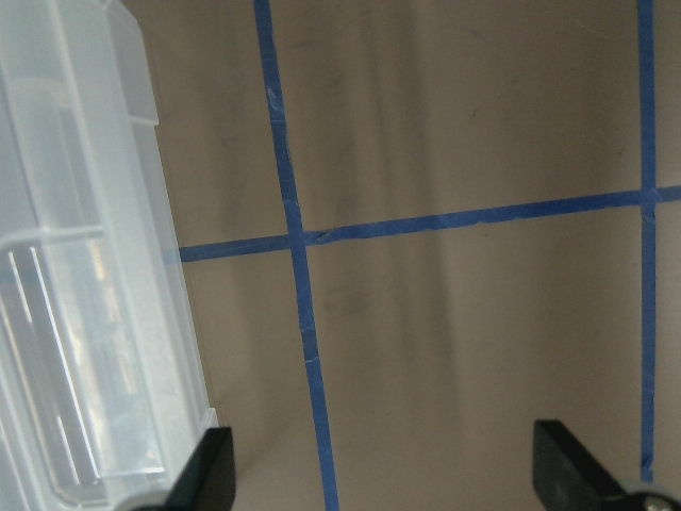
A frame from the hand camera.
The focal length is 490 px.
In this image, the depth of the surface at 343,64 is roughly 0.304m.
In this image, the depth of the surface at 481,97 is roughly 0.312m.
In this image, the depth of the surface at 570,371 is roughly 0.350m.
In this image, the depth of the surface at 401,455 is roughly 0.358m.
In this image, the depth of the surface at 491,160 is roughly 0.319m.
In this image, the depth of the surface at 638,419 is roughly 0.360m.
